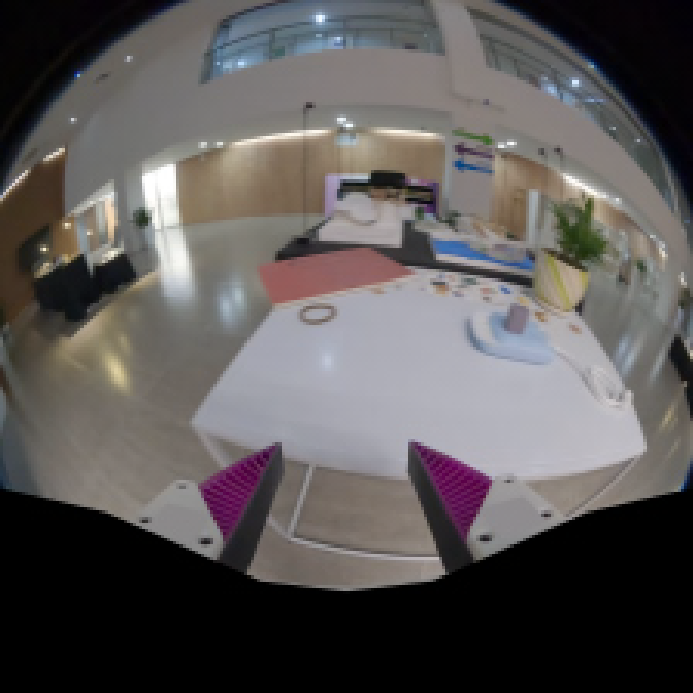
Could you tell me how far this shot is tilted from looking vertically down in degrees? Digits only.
54
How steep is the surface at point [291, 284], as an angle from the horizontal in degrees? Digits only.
2
